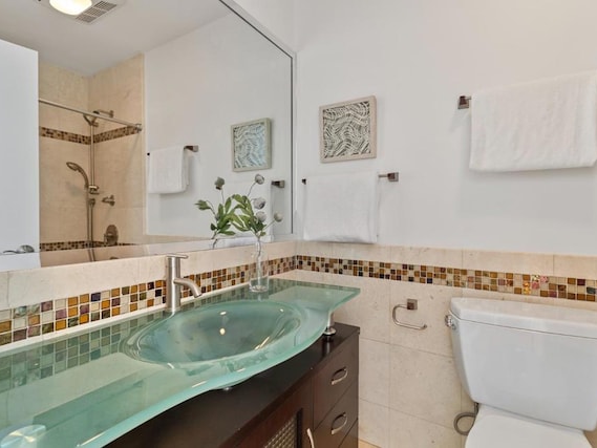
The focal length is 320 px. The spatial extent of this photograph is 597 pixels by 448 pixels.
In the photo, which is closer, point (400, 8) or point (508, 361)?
point (508, 361)

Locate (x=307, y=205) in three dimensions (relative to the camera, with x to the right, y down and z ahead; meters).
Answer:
(0.05, -0.10, 1.65)

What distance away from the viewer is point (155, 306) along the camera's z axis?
108cm

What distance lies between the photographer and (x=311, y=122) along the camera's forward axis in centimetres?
173

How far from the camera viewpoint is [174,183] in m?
1.38

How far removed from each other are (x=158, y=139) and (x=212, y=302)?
73 cm

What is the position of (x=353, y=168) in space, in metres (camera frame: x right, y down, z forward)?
(0.27, -0.28, 1.59)

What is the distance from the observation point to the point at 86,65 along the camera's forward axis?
3.62 feet

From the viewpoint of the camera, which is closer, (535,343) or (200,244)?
(535,343)

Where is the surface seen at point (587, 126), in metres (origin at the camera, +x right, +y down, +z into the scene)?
(0.97, -0.33, 1.06)

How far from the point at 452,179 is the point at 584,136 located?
434 millimetres

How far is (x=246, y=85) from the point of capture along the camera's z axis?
5.52 feet

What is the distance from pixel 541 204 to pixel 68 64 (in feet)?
5.73

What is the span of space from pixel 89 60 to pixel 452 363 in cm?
184

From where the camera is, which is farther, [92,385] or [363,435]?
[363,435]

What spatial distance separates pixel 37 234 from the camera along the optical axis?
37.4 inches

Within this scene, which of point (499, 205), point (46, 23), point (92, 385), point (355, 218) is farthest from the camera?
point (355, 218)

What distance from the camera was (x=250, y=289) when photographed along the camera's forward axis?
4.47ft

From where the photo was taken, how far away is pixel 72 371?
651mm

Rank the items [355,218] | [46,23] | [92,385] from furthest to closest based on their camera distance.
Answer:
[355,218] > [46,23] > [92,385]

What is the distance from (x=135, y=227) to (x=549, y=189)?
5.14ft

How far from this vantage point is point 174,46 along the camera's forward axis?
1.41m

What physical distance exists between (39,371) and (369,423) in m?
1.43
